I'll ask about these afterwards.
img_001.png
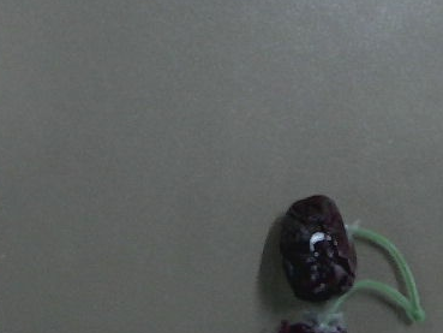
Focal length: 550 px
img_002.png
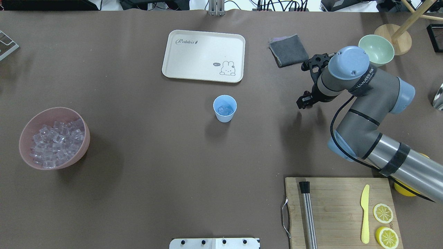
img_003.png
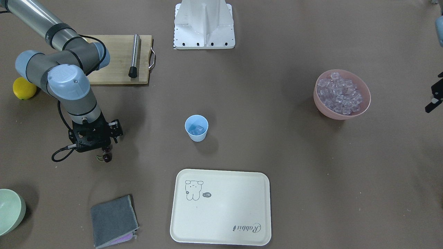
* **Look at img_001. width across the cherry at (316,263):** 2.0 cm
